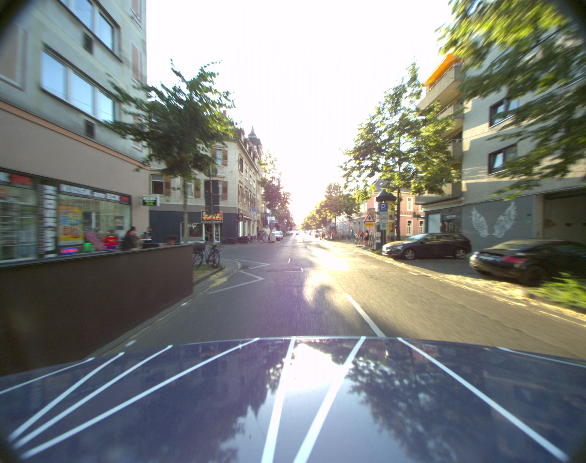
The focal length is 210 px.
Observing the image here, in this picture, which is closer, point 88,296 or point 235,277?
point 88,296

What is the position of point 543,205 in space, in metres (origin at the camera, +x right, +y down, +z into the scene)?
(12.73, -1.45, 10.50)

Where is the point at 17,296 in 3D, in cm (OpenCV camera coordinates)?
(-264, 60, 197)

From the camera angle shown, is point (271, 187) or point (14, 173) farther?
point (271, 187)

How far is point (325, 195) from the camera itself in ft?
126

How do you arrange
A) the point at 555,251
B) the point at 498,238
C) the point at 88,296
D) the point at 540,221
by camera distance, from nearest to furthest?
the point at 88,296 < the point at 555,251 < the point at 540,221 < the point at 498,238

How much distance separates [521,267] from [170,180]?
419 inches

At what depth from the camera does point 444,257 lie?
36.3 ft

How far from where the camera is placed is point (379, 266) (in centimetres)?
1000

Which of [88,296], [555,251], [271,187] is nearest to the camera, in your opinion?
[88,296]

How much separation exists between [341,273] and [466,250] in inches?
311

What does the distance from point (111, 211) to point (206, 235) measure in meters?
18.1

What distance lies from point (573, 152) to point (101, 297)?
10893mm

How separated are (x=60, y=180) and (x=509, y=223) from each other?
2009cm

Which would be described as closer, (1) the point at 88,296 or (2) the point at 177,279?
(1) the point at 88,296

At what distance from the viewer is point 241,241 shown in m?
26.0

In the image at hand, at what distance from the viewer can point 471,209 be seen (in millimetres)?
14368

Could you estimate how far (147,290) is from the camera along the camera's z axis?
3.64 metres

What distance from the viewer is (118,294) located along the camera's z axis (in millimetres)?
3092

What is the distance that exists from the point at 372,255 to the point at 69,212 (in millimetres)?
15032

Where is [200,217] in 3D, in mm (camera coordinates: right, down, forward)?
(-10212, -1775, 22391)

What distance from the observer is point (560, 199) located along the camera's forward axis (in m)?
9.91

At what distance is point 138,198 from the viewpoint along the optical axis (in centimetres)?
913
